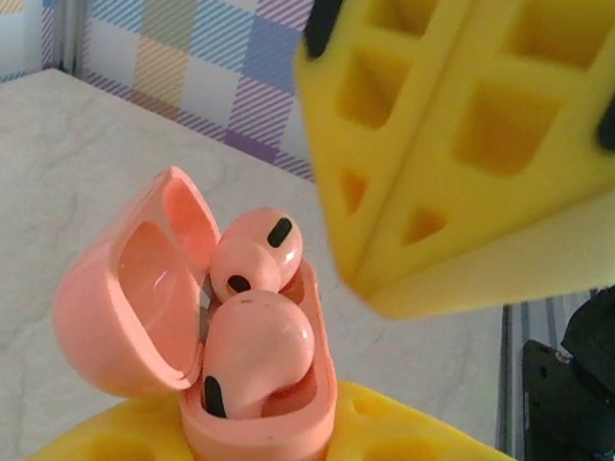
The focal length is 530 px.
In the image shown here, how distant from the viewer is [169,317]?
0.073m

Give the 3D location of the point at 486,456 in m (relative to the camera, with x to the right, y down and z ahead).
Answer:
(0.022, 0.028, 0.067)

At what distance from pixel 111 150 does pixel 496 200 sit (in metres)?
0.635

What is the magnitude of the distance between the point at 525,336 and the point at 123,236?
22.84 inches

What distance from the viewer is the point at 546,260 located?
6.8 centimetres

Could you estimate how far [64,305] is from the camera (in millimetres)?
62

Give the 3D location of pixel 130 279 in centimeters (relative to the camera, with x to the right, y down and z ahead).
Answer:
(-2.4, 0.7, 6.9)

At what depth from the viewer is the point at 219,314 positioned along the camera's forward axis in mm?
71

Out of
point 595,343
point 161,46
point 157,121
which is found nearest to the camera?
point 595,343

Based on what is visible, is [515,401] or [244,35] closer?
[515,401]

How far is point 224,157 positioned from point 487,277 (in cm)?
65.7

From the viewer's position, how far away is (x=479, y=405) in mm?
477

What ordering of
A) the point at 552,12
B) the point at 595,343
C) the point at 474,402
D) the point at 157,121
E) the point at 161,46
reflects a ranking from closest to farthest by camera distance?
the point at 552,12 → the point at 595,343 → the point at 474,402 → the point at 157,121 → the point at 161,46

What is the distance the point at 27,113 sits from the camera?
2.108 feet

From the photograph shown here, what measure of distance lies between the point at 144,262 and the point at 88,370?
18 mm

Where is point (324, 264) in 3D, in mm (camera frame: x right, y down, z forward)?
(17, 37, 576)

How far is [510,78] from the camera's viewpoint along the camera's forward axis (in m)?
0.063

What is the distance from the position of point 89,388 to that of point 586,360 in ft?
1.197

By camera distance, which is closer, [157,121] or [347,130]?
[347,130]

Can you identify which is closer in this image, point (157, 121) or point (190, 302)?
point (190, 302)

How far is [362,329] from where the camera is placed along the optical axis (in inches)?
20.09

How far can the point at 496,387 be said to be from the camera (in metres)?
0.503

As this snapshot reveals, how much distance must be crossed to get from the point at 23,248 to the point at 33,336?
10.6 cm
